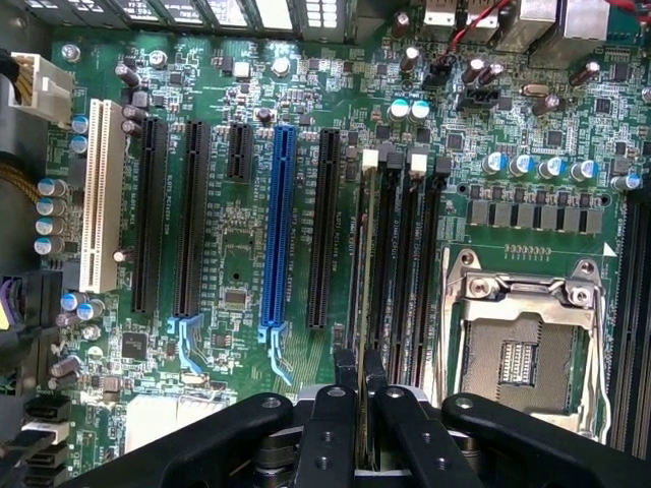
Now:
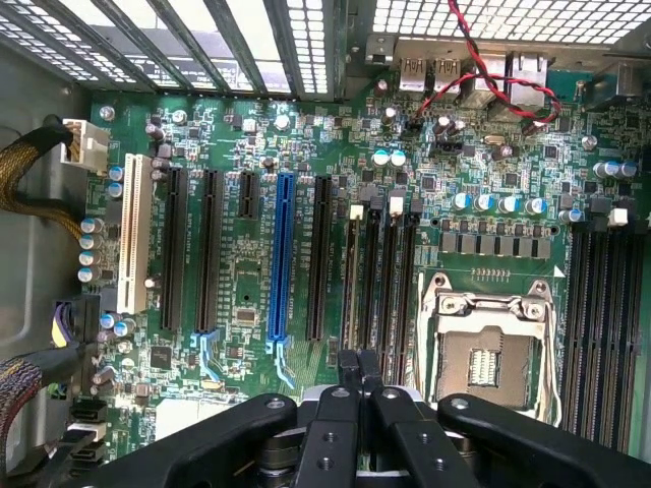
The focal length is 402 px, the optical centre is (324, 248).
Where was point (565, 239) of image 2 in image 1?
[617, 211]
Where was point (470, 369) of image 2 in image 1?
[501, 364]
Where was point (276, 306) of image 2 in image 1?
[271, 286]
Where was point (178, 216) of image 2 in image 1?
[154, 176]
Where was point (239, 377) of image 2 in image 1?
[227, 370]
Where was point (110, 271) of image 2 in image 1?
[74, 243]
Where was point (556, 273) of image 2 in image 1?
[607, 252]
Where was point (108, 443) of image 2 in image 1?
[71, 446]
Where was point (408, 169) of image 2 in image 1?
[431, 124]
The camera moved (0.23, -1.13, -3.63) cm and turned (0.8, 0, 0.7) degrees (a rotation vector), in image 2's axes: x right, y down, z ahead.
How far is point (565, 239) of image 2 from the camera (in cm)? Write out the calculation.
In image 1: (617, 211)
Lens distortion: small
With the camera's turn undone = (617, 211) rotated by (-0.8, 0, -0.7) degrees = (616, 213)
Parallax in x = 616 - 565 = 51 px
Pixels from centre = 616 - 324 = 292 px
Depth = (focal length * move right - pixels from centre * move ahead) / parallax = (402 * 0.23 - 292 * (-3.63)) / 51 = (92.46 - (-1059.96)) / 51 = 1152.42 / 51 = 22.6 cm
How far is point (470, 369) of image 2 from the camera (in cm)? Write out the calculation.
In image 1: (501, 364)
Lens distortion: small
With the camera's turn undone = (501, 364) rotated by (-0.8, 0, -0.7) degrees = (503, 368)
Parallax in x = 503 - 470 = 33 px
Pixels from centre = 503 - 324 = 179 px
Depth = (focal length * move right - pixels from centre * move ahead) / parallax = (402 * 0.23 - 179 * (-3.63)) / 33 = (92.46 - (-649.77)) / 33 = 742.23 / 33 = 22.5 cm
